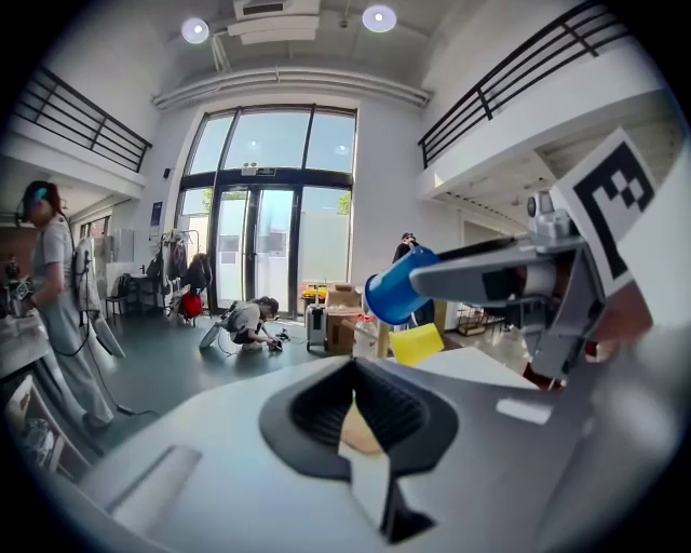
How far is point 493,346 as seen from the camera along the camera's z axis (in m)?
2.323

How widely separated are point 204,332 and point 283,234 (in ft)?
6.528

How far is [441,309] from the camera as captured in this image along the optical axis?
9.538 feet

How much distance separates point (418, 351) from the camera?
23.9cm

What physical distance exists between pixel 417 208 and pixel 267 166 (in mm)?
2810

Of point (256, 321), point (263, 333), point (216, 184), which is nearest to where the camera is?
point (256, 321)

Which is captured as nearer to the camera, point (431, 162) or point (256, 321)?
point (256, 321)

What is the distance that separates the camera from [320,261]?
277.8 centimetres

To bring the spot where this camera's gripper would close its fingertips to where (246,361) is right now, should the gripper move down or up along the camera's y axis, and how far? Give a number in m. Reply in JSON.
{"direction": "down", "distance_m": 0.881}

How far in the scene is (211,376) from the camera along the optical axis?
3.703ft

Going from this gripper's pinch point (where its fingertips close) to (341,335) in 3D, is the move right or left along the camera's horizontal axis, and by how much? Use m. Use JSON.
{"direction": "left", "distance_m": 0.117}

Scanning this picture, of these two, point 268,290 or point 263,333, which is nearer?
point 263,333

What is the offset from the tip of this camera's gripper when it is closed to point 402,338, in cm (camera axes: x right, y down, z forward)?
(7.7, 5.1, 14.3)

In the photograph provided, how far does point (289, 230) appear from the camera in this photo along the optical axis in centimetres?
263.0

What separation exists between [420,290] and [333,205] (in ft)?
9.556

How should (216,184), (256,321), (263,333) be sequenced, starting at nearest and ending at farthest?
1. (256,321)
2. (263,333)
3. (216,184)

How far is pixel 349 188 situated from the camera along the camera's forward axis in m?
2.718

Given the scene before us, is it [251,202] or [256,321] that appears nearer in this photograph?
[256,321]

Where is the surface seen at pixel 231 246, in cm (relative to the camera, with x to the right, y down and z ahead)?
(-207.6, -50.4, 245.7)

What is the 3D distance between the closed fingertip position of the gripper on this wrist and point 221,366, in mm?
2007

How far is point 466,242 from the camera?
3012mm

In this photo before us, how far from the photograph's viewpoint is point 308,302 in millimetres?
2474

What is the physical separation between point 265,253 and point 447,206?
3515 millimetres

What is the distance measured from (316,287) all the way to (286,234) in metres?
1.201

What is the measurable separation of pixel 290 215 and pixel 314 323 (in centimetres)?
187.6

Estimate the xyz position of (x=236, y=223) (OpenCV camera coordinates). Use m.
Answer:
(-1.978, -0.917, 2.434)

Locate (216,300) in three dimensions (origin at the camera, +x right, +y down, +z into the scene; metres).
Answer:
(-2.439, 0.459, 2.461)
